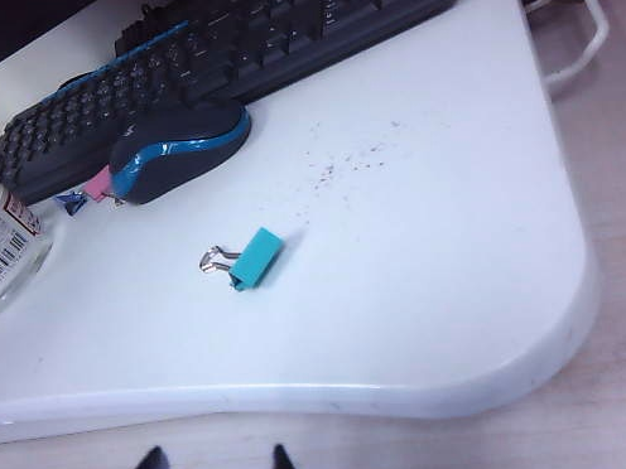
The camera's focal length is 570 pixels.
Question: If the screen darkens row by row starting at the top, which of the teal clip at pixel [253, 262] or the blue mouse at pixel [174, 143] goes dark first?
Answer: The blue mouse.

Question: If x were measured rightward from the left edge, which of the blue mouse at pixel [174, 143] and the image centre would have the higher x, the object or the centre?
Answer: The centre.

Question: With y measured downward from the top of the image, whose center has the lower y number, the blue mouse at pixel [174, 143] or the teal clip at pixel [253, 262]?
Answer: The blue mouse.

